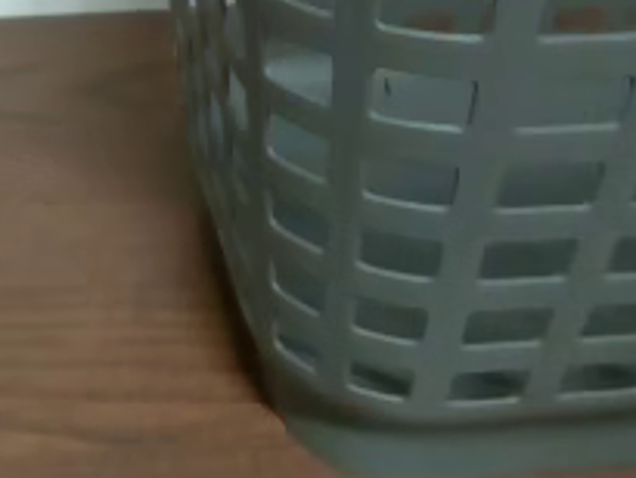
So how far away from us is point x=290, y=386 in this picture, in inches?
roughly 12.5 inches

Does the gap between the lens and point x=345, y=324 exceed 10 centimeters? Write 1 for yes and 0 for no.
1

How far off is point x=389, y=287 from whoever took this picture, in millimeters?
roughly 261 millimeters

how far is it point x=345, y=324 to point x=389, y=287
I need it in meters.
roughly 0.016 meters

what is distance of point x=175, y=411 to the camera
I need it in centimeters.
roughly 34.1 centimeters

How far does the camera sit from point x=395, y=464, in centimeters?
roughly 32.1 centimeters

